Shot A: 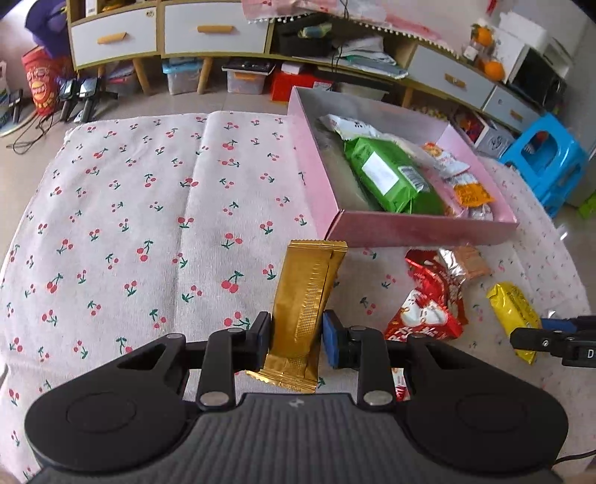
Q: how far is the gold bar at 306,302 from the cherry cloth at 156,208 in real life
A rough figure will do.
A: 156 mm.
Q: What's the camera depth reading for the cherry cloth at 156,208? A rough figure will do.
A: 214 mm.
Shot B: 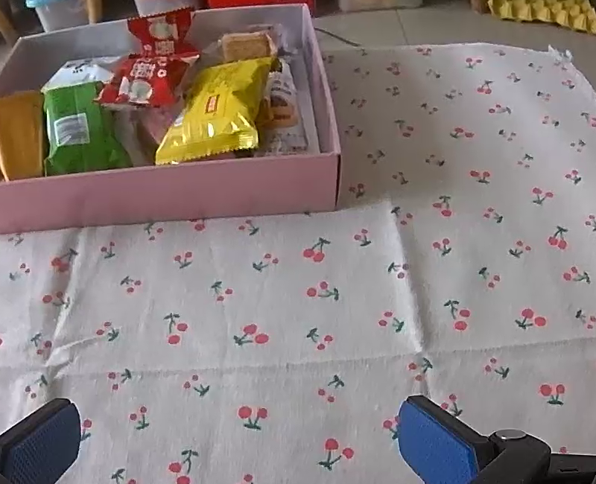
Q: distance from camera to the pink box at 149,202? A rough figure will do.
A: 324 mm.
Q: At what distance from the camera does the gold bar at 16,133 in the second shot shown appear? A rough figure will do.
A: 346 mm.
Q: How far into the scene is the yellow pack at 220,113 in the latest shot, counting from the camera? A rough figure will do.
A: 313 mm.
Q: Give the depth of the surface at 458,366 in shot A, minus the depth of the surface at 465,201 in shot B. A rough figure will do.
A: -270 mm.
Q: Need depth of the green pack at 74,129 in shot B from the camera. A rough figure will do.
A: 325 mm.
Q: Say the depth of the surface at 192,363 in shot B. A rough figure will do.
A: 274 mm.
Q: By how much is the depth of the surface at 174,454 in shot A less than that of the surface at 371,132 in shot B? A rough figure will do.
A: 351 mm.
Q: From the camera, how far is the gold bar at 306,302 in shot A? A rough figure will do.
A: 145 mm.
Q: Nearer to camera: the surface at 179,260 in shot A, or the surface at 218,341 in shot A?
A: The surface at 218,341 in shot A.
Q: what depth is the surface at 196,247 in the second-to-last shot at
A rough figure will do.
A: 203 mm.
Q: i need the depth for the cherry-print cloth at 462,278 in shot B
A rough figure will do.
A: 303 mm.
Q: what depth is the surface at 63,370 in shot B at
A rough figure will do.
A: 270 mm.
